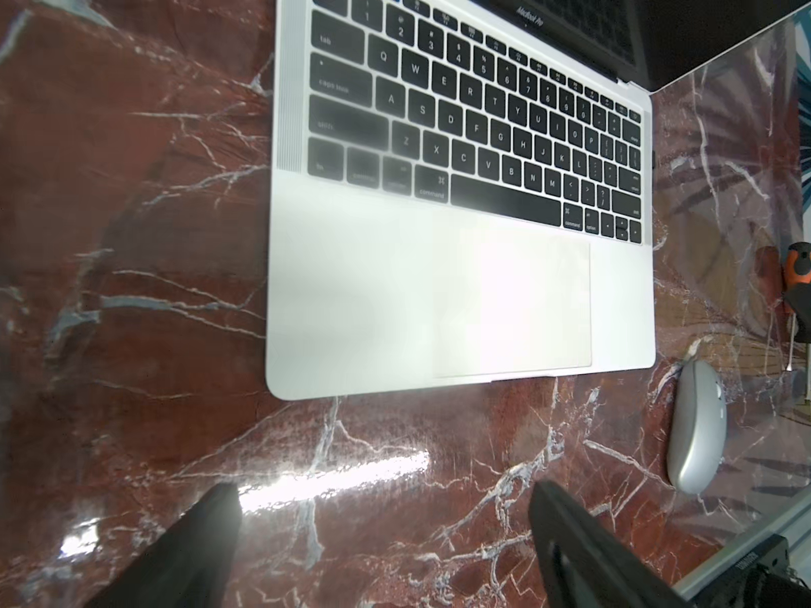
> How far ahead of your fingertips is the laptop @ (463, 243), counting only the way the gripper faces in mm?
Still 122 millimetres.
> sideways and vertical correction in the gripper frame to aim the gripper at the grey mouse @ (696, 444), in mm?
It's 270 millimetres to the right and 146 millimetres down in the gripper's frame.
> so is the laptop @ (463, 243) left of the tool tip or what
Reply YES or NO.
NO
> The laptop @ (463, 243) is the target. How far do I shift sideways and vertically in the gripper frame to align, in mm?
Aligning the claw with the laptop @ (463, 243) in the end effector's frame takes 45 millimetres to the right and 29 millimetres up.
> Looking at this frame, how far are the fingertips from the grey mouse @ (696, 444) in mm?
About 340 millimetres from the grey mouse @ (696, 444).
